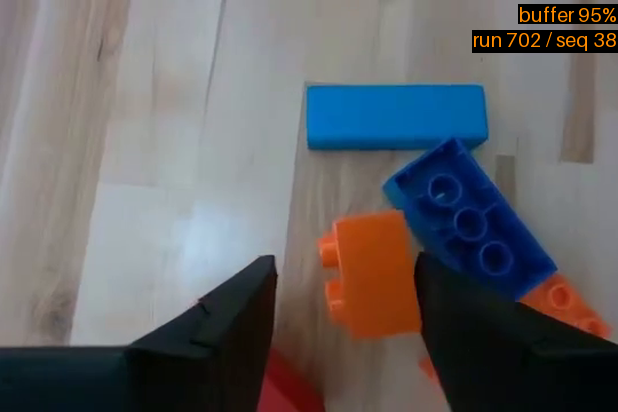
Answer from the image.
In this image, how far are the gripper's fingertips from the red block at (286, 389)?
I'd put it at 0.051 m.
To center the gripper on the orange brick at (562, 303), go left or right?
Right, as far as I can tell.
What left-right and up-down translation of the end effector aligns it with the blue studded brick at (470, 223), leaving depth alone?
Slide 0.052 m to the right and 0.002 m up.
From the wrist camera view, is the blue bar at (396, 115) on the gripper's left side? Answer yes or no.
No.
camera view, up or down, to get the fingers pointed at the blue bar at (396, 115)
It has to go up to point at the blue bar at (396, 115).
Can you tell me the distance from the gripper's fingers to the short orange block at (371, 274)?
Estimated at 0.015 m.
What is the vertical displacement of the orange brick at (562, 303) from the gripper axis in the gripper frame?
Estimate: 0.025 m down.
